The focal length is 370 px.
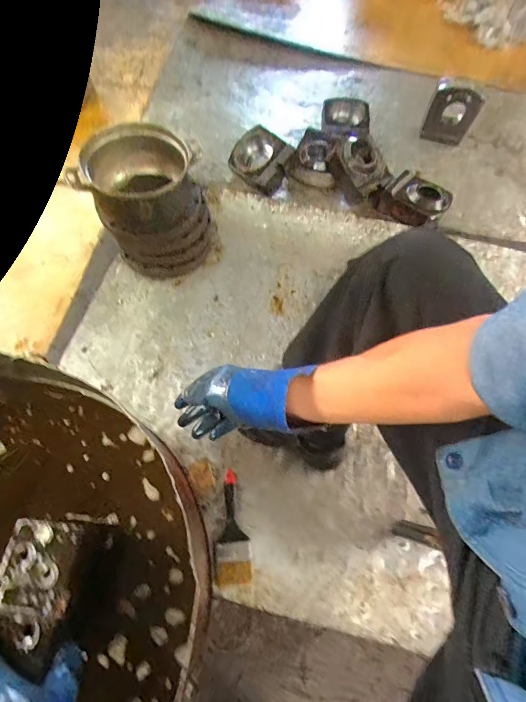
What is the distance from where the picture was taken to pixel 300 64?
1.90 metres

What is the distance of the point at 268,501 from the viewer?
0.79 m

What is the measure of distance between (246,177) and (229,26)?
1.19 m

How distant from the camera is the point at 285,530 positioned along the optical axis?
766 millimetres

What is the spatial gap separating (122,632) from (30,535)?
0.16 m

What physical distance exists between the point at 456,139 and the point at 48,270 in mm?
1746

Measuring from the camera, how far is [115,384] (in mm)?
896

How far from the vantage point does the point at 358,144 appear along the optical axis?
1270mm

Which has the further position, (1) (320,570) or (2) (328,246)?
(2) (328,246)

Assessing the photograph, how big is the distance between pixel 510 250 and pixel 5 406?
133.9 centimetres

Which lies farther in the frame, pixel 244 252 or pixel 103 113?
pixel 103 113

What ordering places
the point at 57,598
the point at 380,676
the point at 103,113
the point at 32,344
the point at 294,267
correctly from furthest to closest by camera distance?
1. the point at 103,113
2. the point at 294,267
3. the point at 32,344
4. the point at 380,676
5. the point at 57,598

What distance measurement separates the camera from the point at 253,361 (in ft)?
3.18

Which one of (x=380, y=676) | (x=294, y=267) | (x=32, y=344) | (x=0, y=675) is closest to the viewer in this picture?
(x=0, y=675)

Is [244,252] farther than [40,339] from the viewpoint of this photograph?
Yes

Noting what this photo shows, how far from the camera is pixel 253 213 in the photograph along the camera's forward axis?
3.773ft

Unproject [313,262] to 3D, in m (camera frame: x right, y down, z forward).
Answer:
(0.150, -0.263, 1.113)

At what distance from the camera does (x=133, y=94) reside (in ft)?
4.80

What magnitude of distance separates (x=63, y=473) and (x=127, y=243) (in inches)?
24.63

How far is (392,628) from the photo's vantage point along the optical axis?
2.311ft

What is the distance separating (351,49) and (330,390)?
226.7 cm

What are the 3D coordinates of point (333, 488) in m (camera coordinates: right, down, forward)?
(0.154, 0.301, 0.821)

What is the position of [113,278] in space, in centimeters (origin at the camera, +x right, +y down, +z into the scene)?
(-41.8, -20.3, 104.6)
